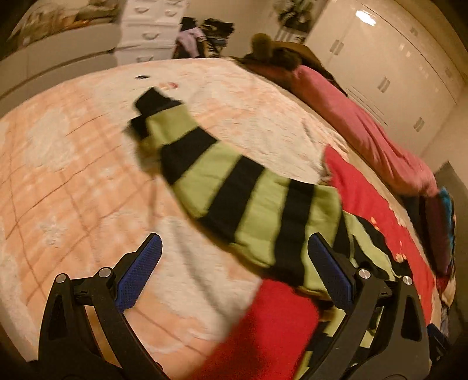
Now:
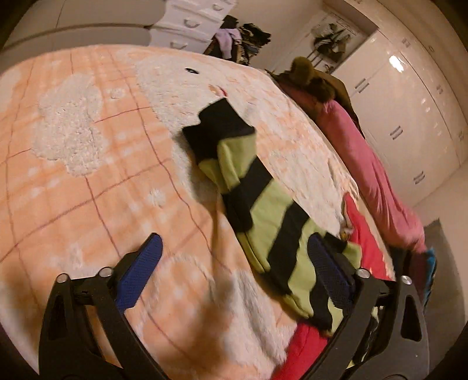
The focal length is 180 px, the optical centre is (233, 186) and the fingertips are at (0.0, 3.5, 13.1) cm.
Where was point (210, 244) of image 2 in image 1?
[148, 200]
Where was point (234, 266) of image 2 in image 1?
[165, 213]
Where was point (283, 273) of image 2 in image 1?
[229, 221]
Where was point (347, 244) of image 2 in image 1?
[315, 186]
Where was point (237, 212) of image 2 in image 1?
[170, 171]
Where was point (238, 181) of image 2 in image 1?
[164, 145]
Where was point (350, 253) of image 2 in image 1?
[322, 195]
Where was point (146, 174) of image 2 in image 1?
[101, 159]
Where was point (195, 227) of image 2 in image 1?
[136, 189]
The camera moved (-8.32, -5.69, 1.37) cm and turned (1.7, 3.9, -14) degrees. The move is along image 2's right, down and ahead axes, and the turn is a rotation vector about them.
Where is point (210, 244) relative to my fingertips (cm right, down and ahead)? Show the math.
Match in image 1: (148, 200)
Lens distortion: too large to triangulate
Estimated depth ≈ 15.4 cm
Right of the camera ≈ -2.1 cm
Down from the camera ≈ 5.2 cm
Offset = (right, down, depth) - fingertips = (-2.1, 5.2, 15.4) - (0.0, 3.5, 13.1) = (-2.1, 1.7, 2.3) cm
Would the fingertips close on that exact spot? no
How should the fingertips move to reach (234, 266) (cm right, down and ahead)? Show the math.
Match in image 1: (165, 213)
Lens distortion: small
Corrected for the turn = (165, 213) rotated by (-1.7, -3.9, 14) degrees = (145, 200)
Disparity in x = 145 - 234 = -89 px
Pixels from centre = 145 - 233 = -88 px
Depth = (focal length × move right - pixels from centre × move ahead) / disparity = (180 × (-8.32) - (-88) × 1.37) / (-89) = (-1497.6 - (-120.56)) / (-89) = -1377.04 / (-89) = 15.5 cm
Right of the camera ≈ 0.0 cm
Down from the camera ≈ 7.4 cm
Offset = (right, down, depth) - fingertips = (0.0, 7.4, 15.5) - (0.0, 3.5, 13.1) = (0.0, 3.9, 2.4) cm
Would the fingertips close on that exact spot? no
